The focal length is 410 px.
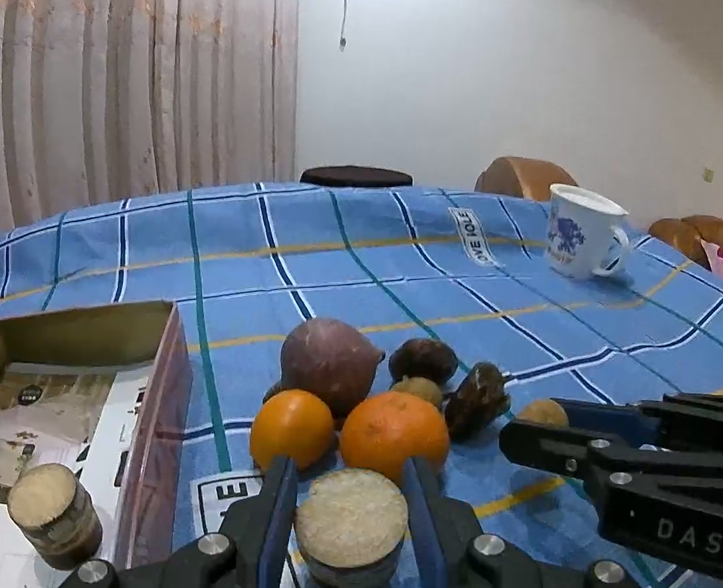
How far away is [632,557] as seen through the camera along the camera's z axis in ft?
0.40

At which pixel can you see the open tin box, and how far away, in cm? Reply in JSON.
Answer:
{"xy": [30, 341], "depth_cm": 20.0}

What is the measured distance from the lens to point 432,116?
242.4 cm

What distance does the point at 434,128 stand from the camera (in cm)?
245.2

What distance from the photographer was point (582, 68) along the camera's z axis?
204.9 centimetres

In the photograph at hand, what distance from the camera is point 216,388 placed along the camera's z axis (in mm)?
217

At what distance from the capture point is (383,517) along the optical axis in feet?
0.34

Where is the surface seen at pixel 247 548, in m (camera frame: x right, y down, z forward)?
(-0.024, 0.052, 0.070)

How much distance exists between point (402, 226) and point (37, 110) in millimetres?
1156

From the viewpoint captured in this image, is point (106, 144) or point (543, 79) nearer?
point (106, 144)

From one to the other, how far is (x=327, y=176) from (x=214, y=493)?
2090 millimetres

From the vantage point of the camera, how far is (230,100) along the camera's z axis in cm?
183.8

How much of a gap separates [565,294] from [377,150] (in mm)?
2380

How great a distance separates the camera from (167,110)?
4.318 ft

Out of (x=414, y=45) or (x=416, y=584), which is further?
(x=414, y=45)

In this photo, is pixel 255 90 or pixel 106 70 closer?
pixel 106 70

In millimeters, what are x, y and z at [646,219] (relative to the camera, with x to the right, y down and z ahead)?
(1961, -600, 2310)

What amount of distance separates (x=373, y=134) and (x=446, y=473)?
8.582ft
